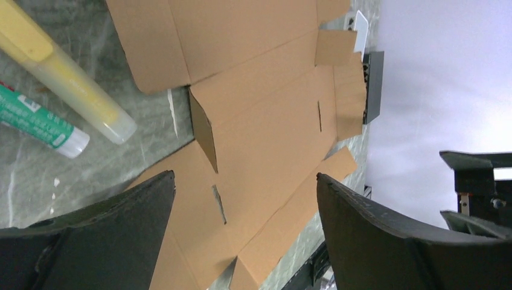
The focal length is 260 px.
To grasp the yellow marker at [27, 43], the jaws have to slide left.
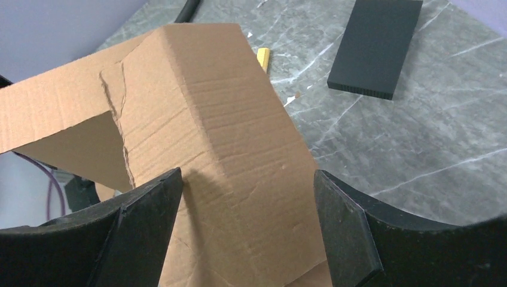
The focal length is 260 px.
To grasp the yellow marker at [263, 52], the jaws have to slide right.
